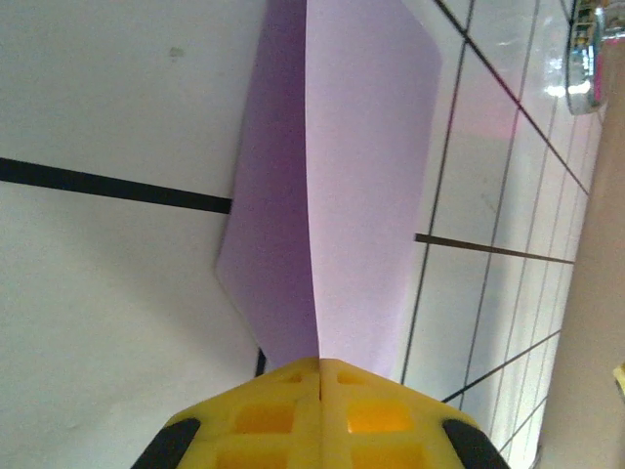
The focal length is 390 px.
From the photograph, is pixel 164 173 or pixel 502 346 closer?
pixel 164 173

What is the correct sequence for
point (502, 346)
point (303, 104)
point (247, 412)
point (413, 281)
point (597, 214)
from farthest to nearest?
point (597, 214) > point (502, 346) > point (413, 281) > point (303, 104) > point (247, 412)

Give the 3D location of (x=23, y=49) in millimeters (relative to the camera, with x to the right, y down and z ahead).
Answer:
(-49, -32, 66)

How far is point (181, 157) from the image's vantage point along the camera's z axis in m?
0.09

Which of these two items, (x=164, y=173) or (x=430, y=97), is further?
(x=430, y=97)

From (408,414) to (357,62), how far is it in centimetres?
11.0

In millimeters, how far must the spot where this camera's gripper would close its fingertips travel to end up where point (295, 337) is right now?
35

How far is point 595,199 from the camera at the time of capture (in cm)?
57.6

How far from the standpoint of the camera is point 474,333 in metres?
0.27

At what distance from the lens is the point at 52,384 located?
7.7 centimetres

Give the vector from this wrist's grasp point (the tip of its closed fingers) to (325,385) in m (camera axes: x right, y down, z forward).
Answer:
(0.002, -0.005, -0.018)

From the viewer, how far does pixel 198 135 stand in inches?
3.63

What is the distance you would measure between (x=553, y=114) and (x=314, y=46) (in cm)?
31.1

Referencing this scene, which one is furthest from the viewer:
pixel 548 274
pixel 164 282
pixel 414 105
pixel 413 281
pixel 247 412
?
pixel 548 274

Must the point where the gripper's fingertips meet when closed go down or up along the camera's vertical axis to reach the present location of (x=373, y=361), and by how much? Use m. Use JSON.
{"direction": "down", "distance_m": 0.020}

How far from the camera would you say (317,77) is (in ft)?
0.39

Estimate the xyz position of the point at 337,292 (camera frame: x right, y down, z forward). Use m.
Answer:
(0.010, 0.021, 0.143)

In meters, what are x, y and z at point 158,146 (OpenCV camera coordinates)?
(-0.034, -0.020, 0.086)

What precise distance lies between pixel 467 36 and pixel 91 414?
21.3 cm

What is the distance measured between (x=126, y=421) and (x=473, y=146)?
20.6 cm

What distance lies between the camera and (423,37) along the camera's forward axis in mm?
159

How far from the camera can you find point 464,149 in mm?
207

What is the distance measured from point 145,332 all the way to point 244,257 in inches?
1.26

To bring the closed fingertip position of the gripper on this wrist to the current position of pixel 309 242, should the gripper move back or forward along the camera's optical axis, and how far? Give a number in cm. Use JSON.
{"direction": "forward", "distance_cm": 3.3}

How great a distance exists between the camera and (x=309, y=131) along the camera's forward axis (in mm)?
119

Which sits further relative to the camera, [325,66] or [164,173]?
[325,66]

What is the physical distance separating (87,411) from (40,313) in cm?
2.5
